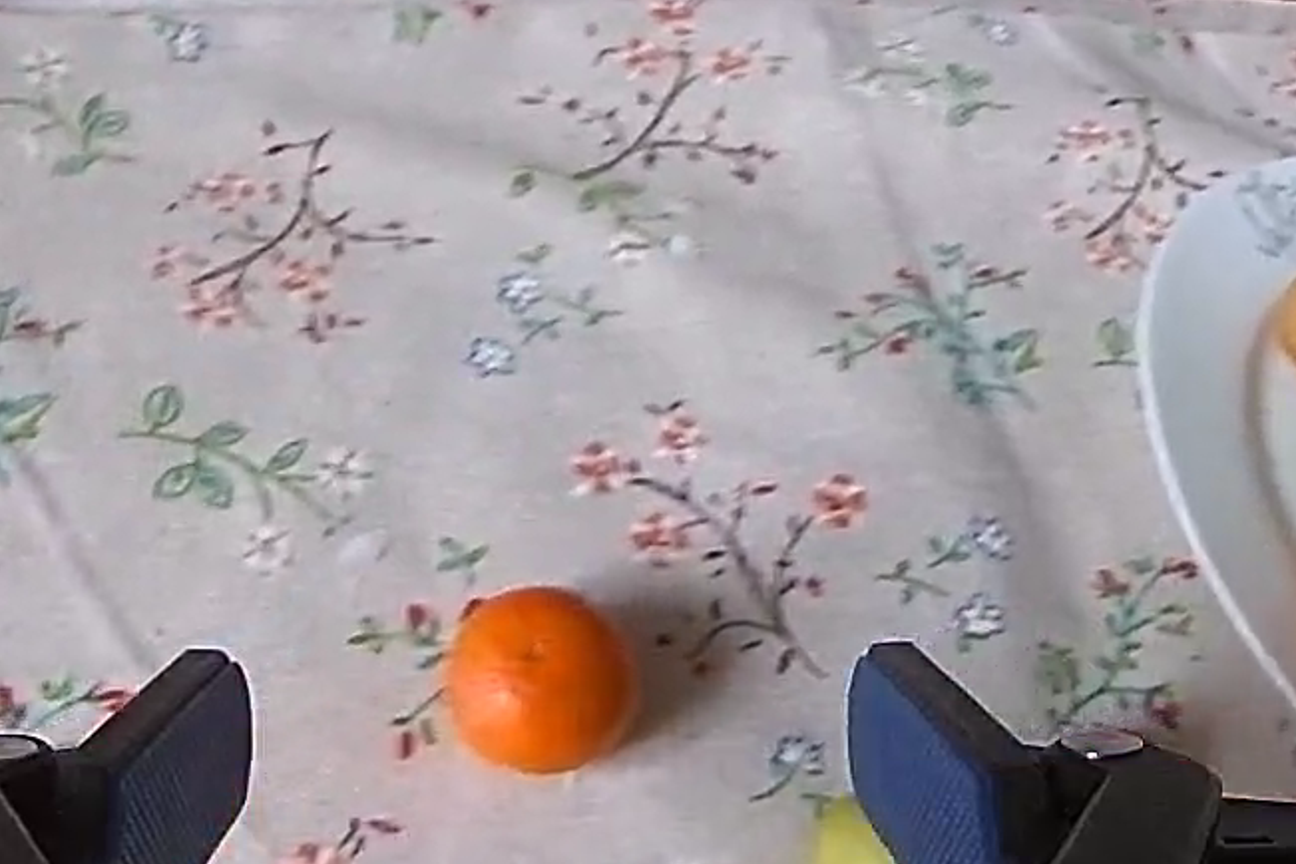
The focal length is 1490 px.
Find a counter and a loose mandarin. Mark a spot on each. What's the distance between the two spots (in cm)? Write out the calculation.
Counter: at (78, 381), depth ≈ 27.1 cm
Loose mandarin: at (540, 679), depth ≈ 22.2 cm
Difference across the image ≈ 9.8 cm
Depth difference = 27.1 - 22.2 = 4.9 cm
Straight-line distance = √(difference across the image² + depth difference²) = √(9.8² + 4.9²) = 11.0 cm
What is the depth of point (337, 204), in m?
0.309
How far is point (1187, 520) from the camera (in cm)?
26.7
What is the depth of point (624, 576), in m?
0.263
